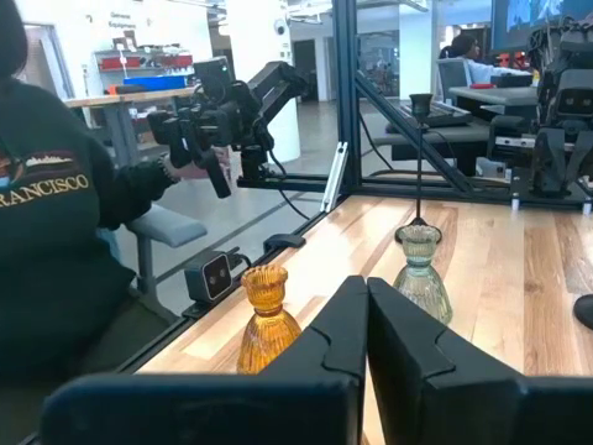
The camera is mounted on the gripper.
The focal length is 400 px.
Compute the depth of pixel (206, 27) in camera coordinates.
4371mm
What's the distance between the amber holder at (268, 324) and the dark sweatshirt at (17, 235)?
354mm
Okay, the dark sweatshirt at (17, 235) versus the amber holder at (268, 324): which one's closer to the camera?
The amber holder
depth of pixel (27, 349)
506mm
